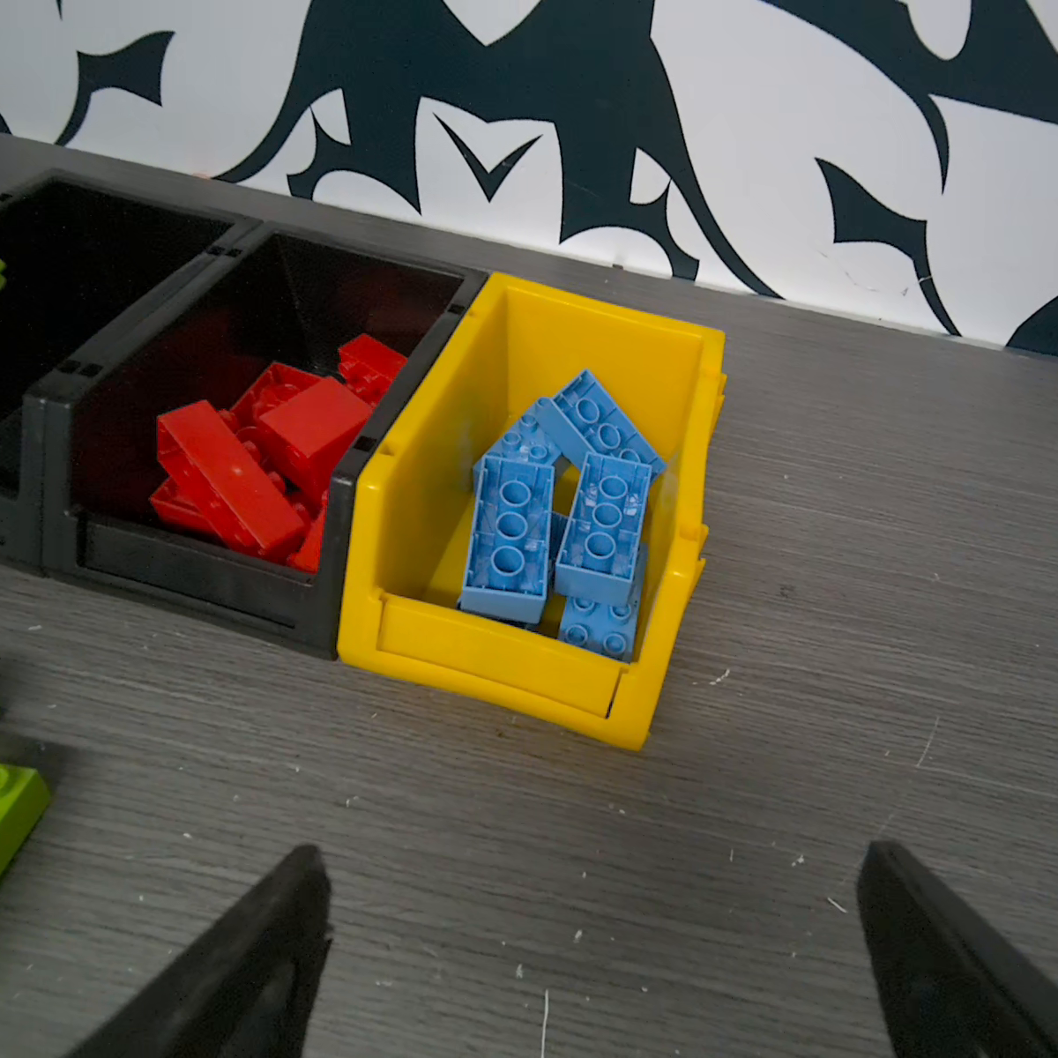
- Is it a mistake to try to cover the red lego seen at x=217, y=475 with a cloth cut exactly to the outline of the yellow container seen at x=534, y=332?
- no
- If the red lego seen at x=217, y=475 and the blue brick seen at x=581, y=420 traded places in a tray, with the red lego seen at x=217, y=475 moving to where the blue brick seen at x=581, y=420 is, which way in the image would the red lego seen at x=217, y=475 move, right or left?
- right
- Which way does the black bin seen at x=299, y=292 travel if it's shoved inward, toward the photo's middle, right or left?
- right
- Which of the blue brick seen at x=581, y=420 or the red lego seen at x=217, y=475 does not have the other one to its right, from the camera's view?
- the blue brick
